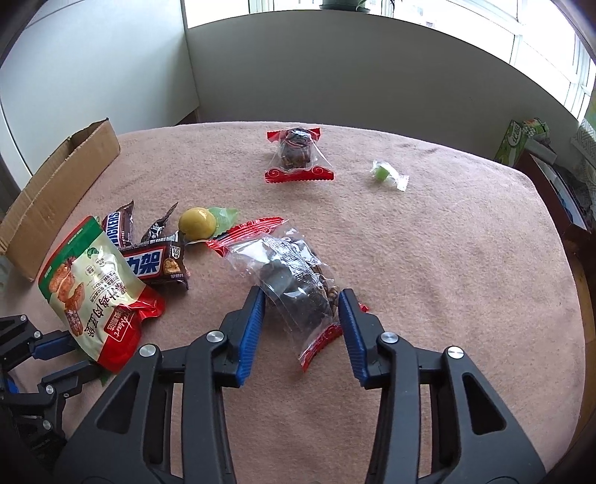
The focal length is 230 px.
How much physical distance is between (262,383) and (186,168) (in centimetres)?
21.8

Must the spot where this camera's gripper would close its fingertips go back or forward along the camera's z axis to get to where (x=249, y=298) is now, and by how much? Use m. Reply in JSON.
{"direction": "back", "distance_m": 0.027}

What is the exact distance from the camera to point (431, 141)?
63.5 cm

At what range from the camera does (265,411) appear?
92 mm

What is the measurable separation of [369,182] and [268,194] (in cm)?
9.0

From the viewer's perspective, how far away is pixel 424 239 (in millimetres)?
158

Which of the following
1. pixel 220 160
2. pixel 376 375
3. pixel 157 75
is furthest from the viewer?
pixel 157 75

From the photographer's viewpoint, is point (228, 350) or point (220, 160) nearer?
point (228, 350)

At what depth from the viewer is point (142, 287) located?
121 mm

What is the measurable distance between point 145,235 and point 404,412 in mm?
186

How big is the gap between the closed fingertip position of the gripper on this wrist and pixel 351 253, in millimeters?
48

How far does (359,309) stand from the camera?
95mm

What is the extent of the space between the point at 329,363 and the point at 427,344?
6.0cm

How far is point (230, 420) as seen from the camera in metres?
0.087

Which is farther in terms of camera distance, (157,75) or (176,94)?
(176,94)

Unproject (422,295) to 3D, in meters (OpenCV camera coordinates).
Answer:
(0.080, 0.039, 0.131)

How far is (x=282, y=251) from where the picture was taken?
0.119 metres

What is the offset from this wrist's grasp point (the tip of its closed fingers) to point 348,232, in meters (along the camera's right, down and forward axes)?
(0.034, -0.038, 0.035)

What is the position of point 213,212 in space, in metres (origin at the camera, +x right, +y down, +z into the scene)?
(-0.069, -0.019, 0.176)

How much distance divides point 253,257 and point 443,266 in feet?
0.434

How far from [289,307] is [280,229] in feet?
0.152

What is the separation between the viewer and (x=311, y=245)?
15.8 centimetres

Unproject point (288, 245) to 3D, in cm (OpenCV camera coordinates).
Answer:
(-0.6, 0.6, 12.3)

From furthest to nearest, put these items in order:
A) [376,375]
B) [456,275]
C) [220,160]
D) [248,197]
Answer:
[220,160], [248,197], [456,275], [376,375]

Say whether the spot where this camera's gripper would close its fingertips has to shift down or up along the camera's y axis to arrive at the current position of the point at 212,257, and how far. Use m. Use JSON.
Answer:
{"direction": "up", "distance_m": 0.020}

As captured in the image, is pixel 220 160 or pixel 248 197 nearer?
pixel 248 197

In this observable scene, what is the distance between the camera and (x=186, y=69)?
1.822ft
